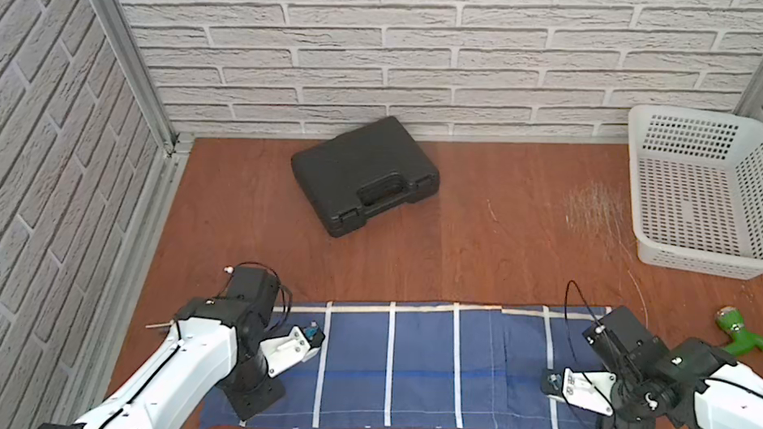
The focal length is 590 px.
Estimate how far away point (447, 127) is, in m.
1.25
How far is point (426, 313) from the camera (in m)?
0.95
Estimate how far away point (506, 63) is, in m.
1.13
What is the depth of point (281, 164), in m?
1.19
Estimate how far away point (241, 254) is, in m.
1.06
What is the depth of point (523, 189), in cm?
115.3
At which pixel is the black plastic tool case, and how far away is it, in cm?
(369, 169), 111.5 cm
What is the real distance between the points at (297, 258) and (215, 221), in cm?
18.3
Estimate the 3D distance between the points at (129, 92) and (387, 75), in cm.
49.4
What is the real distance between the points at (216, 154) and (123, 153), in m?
0.18
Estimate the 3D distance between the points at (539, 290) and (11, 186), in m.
0.81
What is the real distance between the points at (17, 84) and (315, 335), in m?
0.53
